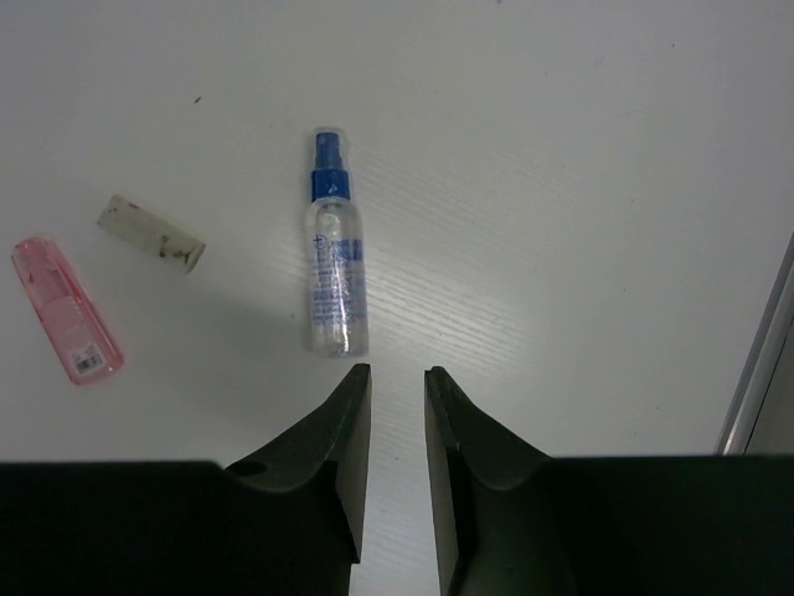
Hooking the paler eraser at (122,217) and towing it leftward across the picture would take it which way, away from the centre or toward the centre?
away from the centre
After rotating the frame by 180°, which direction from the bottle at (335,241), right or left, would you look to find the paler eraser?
right
